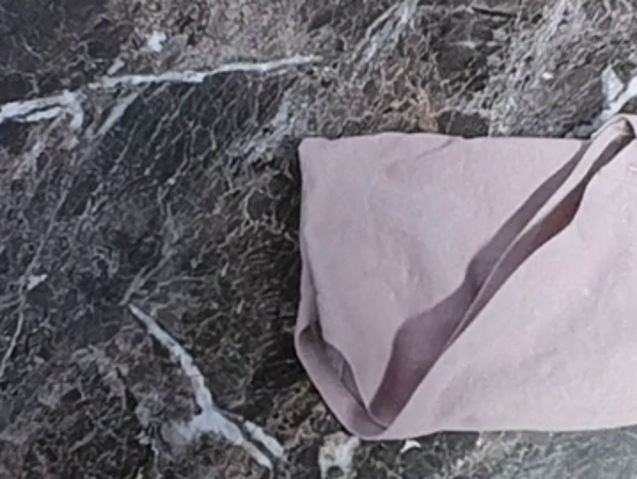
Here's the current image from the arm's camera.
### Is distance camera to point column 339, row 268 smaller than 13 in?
yes

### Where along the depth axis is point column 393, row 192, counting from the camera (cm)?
19.5 cm

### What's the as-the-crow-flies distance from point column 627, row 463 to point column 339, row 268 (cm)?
11.4 cm

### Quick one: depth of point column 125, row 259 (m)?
0.200 m

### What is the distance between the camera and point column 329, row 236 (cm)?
19.4 cm

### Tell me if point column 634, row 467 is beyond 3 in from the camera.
yes

